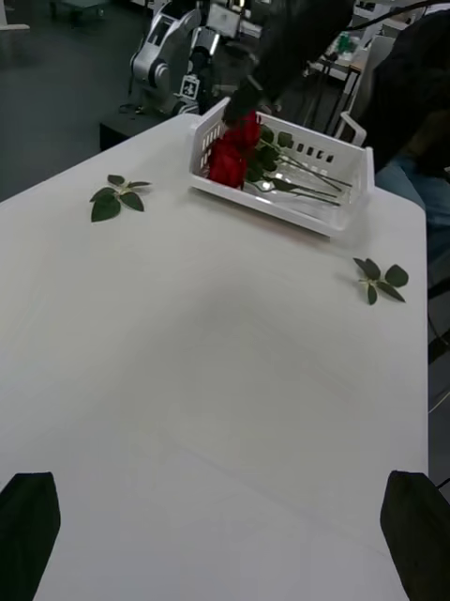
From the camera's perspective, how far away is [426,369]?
1.812ft

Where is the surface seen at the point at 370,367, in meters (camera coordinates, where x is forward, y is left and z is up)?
(0.530, -0.214, -0.097)

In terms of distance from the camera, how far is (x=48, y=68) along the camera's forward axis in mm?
3259

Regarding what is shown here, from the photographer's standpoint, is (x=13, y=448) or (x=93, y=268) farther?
(x=93, y=268)

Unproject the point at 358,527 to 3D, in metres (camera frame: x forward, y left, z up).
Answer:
(0.372, -0.139, -0.232)

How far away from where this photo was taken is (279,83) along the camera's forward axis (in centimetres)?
46.7

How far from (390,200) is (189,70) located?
1476 millimetres

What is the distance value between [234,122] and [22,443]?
0.478m

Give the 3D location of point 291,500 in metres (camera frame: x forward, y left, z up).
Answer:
(0.377, -0.070, -0.206)

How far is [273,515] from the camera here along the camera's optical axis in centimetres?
36.3

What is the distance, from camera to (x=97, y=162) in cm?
76.1

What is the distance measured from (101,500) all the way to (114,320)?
22.0cm

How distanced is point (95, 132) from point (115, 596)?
2.833 meters

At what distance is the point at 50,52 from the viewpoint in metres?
3.529

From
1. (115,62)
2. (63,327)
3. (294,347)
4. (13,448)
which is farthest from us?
(115,62)

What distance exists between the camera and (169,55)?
191.8cm

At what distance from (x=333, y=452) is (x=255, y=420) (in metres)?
0.097

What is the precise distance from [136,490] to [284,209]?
549 mm

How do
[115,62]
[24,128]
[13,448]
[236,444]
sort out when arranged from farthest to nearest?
[115,62] > [24,128] > [236,444] > [13,448]

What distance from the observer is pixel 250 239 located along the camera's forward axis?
68.7cm

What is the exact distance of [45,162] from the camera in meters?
2.209

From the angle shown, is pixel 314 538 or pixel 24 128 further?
pixel 24 128

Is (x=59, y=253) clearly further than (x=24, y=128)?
No
